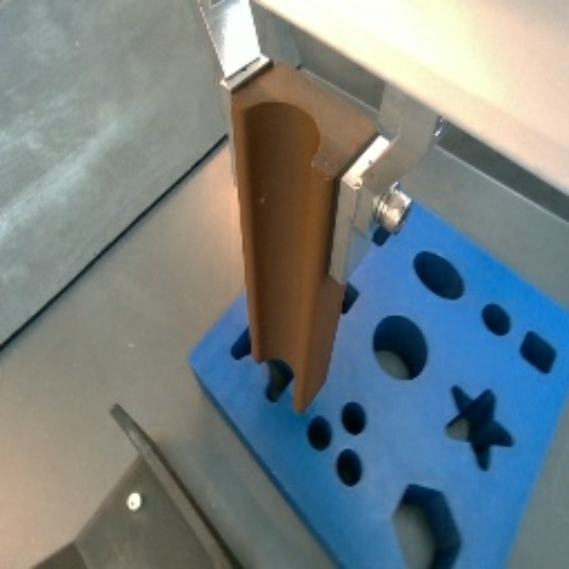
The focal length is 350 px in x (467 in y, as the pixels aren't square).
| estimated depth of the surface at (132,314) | 0.351 meters |
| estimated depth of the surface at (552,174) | 0.064 meters |
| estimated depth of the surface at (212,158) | 0.440 meters |
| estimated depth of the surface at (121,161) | 0.393 meters |
